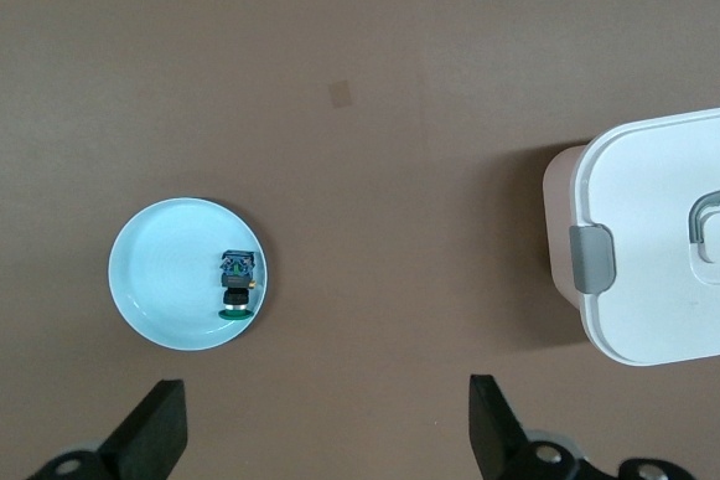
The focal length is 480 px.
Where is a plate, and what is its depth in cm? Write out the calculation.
Location: (165, 259)
Endpoints: (109, 274), (267, 274)
Apparent size = 267 − 109 = 158 px
Physical size ≈ 18.5 cm
Depth = focal length × physical size / apparent size = 480 × 18.5 / 158 = 56.2 cm
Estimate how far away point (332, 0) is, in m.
0.559
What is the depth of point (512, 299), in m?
0.608
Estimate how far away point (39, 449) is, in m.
0.602
